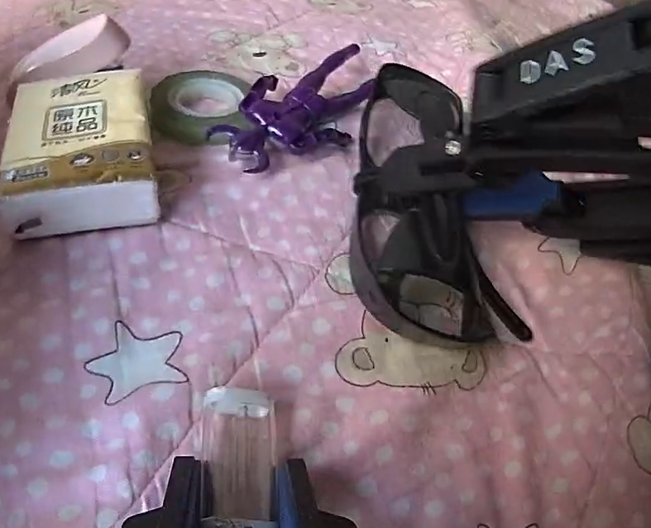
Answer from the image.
I want to know how far point 335,499 is from the camera. (Unit: cm) Roughly is fine.
~12 centimetres

Checking: how far is point 2,188 from point 212,259? (Unit: cm) Roughly is fine.
~7 centimetres

Estimate how far from the lens point 2,188 is. (Unit: cm) Roughly is fine.
~14 centimetres

Figure out the depth difference between point 203,211 and the closer point 77,429
(Unit: cm) Roughly is fine.
~6 centimetres

Estimate how far from the lens point 148,411 is. (Unit: cm) Roughly is fine.
~13 centimetres

Give the depth of point 212,259 relative to the camera. (Unit: cm) Roughly is fine.
~17 centimetres

Estimate the camera's range to point 330,233. (Unit: cm) Roughly is fine.
~19 centimetres

